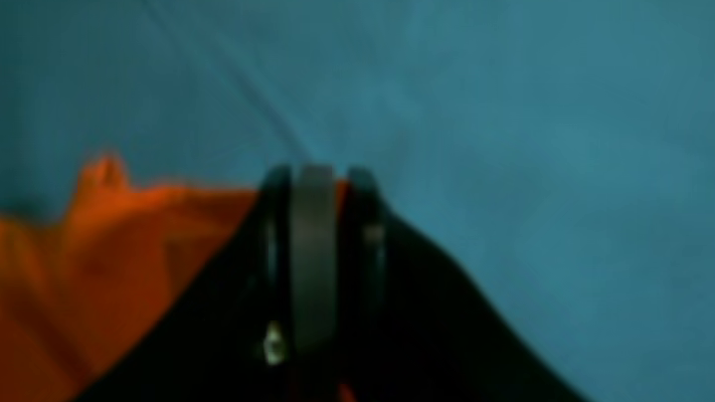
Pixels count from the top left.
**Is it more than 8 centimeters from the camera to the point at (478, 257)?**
Yes

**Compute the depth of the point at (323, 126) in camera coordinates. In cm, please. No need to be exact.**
Roughly 21 centimeters

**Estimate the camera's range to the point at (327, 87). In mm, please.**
Roughly 209 millimeters

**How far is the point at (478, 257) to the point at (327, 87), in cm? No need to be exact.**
Roughly 8 centimeters

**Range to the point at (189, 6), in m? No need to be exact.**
Roughly 0.22 meters

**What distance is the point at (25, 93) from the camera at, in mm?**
Roughly 211 millimeters

